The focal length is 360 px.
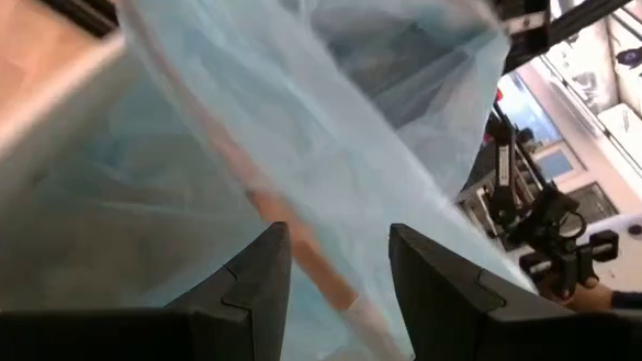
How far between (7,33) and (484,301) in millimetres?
554

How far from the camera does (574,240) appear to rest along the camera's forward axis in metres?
0.806

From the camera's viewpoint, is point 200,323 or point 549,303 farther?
point 549,303

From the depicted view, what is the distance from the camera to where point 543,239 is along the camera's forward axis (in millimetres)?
858

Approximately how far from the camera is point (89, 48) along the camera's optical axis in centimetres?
48.6

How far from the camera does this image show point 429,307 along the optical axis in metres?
0.080

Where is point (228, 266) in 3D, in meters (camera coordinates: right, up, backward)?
(-0.019, -0.018, -0.074)

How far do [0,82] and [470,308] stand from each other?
0.499 metres

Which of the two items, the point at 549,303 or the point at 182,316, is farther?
the point at 549,303

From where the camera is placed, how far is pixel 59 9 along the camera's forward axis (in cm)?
47.4

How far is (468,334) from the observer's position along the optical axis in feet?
0.216

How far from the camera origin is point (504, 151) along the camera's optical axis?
1.024m

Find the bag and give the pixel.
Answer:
(292, 140)

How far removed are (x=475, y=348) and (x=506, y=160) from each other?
1.085 m

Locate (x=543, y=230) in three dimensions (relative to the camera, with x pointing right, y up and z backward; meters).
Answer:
(0.531, -0.120, -0.851)

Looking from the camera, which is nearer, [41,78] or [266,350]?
[266,350]

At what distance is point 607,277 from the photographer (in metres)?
2.457

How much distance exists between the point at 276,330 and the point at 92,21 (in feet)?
1.943
